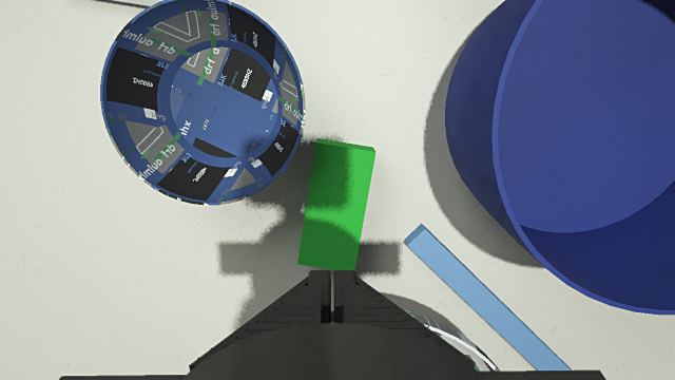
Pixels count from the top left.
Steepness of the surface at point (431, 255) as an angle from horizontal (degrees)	0
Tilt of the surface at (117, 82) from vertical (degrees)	21
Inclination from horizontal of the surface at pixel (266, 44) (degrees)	64
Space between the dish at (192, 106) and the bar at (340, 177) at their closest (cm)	1.3
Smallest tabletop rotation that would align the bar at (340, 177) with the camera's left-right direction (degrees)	81
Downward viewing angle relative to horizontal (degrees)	77
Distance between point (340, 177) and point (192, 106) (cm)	9.9
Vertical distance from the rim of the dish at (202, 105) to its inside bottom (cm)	3.9
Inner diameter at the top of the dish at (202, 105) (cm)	10.1
